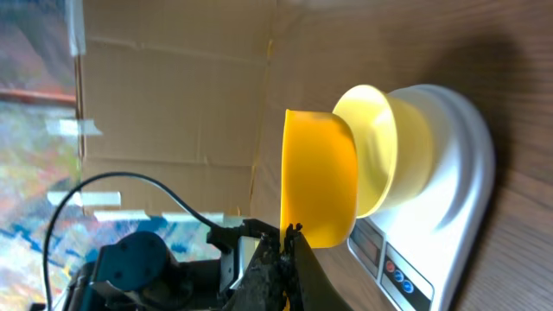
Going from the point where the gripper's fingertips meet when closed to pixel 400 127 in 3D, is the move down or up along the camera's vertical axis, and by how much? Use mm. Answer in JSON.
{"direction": "up", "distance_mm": 54}

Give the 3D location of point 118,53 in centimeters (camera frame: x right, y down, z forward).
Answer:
(-48.7, -31.7, 87.4)

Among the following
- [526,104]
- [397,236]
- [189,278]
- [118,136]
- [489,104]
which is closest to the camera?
[526,104]

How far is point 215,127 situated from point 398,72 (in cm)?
77.1

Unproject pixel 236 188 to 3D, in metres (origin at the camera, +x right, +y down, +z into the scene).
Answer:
(-0.147, 0.136, 1.101)

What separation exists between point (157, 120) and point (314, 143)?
94.6 cm

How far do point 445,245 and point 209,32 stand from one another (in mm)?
909

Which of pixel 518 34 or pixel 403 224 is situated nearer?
pixel 518 34

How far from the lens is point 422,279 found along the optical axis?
0.819 feet

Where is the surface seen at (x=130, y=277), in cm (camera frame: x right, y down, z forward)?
(-13.3, 11.5, 25.9)

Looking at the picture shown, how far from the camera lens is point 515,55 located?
0.206m

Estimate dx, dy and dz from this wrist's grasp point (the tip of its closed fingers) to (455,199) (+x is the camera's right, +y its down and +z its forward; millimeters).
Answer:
(137, -1, 114)

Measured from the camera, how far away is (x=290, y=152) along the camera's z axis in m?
0.113

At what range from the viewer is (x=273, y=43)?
0.941 m

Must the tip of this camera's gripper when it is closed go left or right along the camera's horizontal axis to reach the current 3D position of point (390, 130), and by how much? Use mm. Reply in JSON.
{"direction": "right", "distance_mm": 88}

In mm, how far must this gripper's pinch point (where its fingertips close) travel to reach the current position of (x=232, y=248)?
206

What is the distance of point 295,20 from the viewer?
2.357ft

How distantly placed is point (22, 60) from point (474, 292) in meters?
1.163

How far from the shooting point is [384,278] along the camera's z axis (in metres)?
0.306

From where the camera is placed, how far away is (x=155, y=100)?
938mm

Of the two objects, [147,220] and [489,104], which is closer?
[489,104]

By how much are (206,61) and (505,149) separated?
0.889 m

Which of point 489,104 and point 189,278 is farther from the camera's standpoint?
point 189,278

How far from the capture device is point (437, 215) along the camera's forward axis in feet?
0.728

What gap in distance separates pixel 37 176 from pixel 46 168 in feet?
0.140

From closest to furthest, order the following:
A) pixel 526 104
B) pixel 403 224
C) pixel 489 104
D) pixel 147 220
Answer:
pixel 526 104
pixel 489 104
pixel 403 224
pixel 147 220

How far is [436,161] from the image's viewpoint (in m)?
0.220
